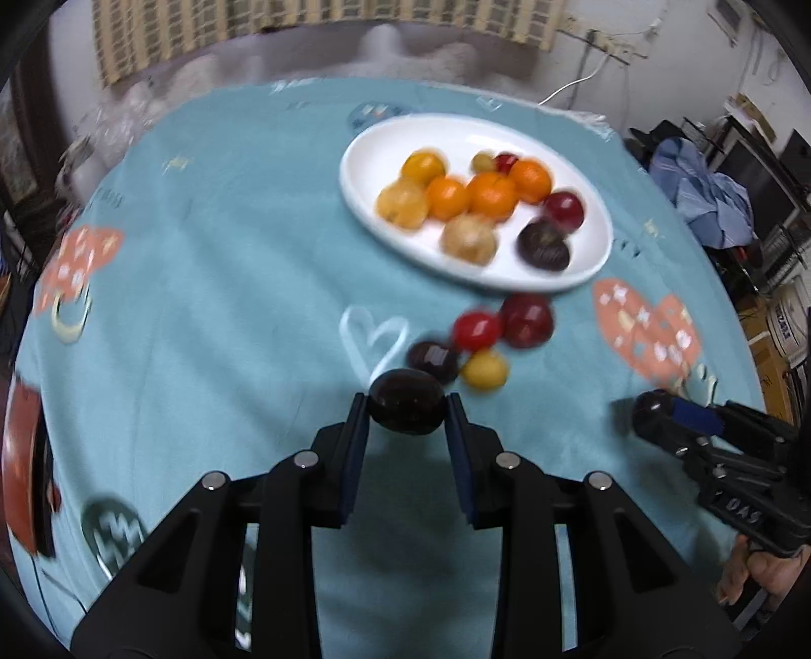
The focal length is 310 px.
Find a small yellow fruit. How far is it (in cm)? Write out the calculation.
Location: (485, 371)
Edge pixels: (474, 388), (499, 355)
Size in pixels = sqrt((499 - 474)^2 + (388 - 355)^2) = 41 px
Real size: about 2.4 cm
Distance from the camera = focal length * real size / size in pixels = 310 * 2.4 / 41 = 18.1 cm
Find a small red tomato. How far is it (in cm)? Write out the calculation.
Location: (477, 330)
Edge pixels: (452, 331), (502, 331)
Size in pixels = 502 - 452 = 50 px
Real size: about 3.1 cm
Distance from the camera = focal length * real size / size in pixels = 310 * 3.1 / 50 = 19.2 cm
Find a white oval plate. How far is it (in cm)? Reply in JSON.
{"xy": [373, 161], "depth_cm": 26.5}
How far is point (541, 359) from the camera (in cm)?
19.6
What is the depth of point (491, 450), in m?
0.085
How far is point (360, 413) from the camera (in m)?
0.105
